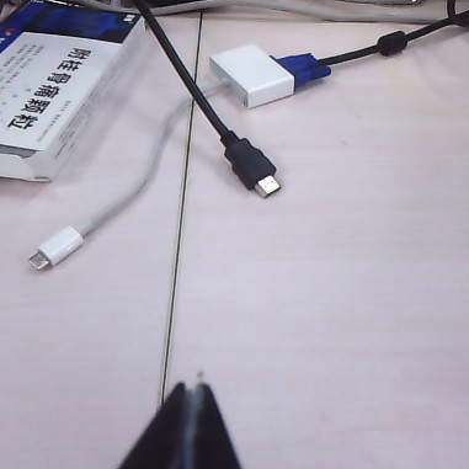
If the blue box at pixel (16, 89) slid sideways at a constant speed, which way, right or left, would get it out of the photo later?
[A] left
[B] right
[B] right
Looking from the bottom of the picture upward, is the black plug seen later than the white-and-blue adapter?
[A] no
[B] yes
[A] no
